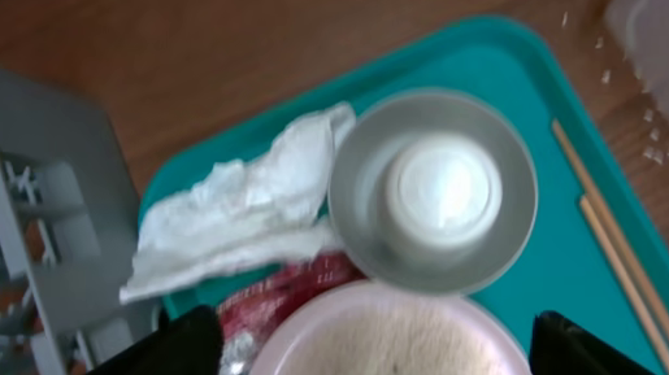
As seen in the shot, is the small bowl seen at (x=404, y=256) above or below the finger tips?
Above
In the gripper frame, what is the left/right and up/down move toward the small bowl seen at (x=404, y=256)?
Right by 1.5 cm and down by 7.3 cm
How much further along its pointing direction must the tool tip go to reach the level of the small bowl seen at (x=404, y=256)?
12.5 cm
